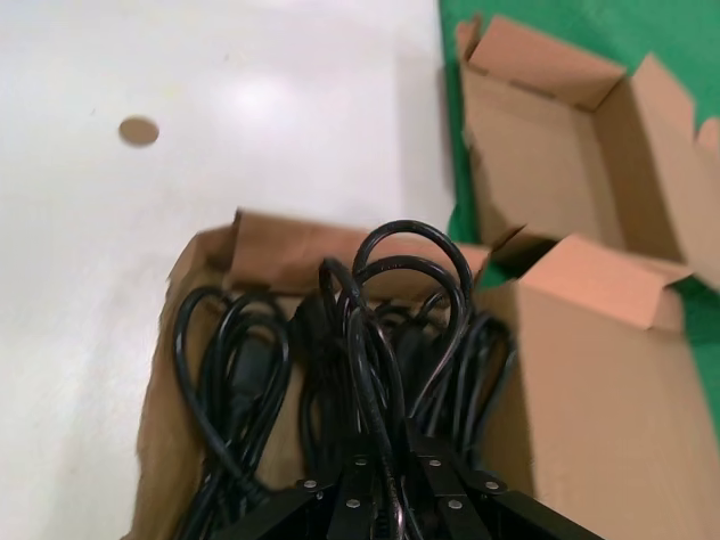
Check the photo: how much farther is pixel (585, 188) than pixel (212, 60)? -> 8.5cm
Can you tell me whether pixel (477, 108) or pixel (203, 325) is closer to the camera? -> pixel (203, 325)
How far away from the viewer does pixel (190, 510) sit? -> 22.8cm
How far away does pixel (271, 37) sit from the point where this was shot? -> 40.8cm
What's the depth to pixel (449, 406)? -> 28.3cm
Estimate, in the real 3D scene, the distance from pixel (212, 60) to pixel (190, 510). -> 33.7cm
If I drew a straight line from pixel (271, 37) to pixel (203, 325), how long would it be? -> 28.3cm
